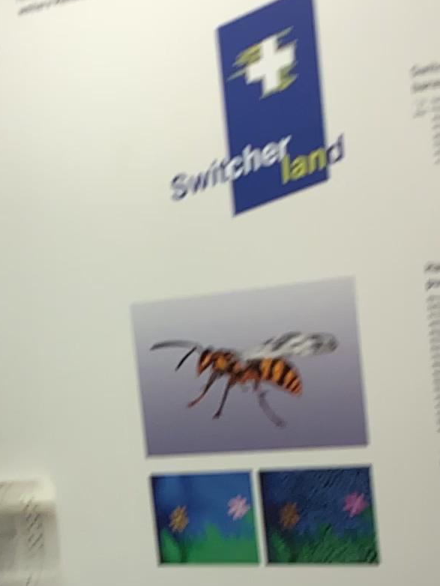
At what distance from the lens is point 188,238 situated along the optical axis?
0.75 metres

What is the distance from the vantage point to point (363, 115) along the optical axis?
684 millimetres

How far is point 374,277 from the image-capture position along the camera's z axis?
0.64 metres

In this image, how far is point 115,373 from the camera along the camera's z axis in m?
0.90

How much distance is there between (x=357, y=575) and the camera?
75 cm

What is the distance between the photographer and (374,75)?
0.70m

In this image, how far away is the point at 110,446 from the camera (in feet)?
3.09
